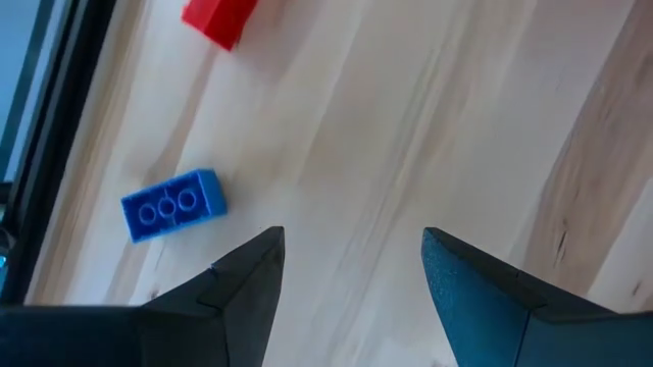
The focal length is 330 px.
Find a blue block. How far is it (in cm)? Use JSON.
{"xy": [182, 202], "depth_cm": 21.2}
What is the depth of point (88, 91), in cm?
24.3
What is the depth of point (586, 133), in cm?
17.1
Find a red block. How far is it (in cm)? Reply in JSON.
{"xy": [218, 16], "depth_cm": 19.8}
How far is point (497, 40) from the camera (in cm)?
17.9
